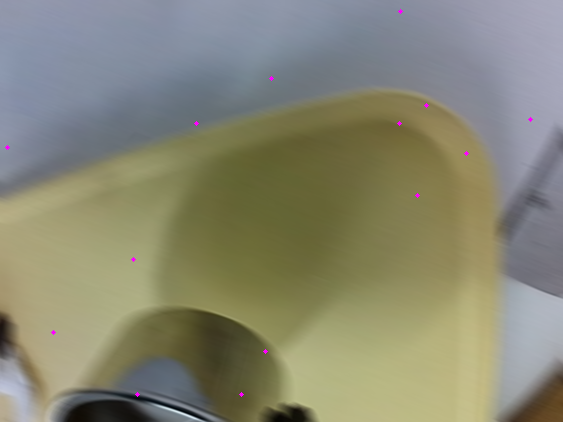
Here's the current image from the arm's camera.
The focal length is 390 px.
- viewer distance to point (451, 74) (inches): 4
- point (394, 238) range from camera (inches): 5
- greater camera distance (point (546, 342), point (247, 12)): point (546, 342)
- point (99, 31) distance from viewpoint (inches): 4
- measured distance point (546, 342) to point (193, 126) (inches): 6
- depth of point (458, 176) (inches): 4
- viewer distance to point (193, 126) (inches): 5
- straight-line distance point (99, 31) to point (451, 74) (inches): 5
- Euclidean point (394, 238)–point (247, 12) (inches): 3
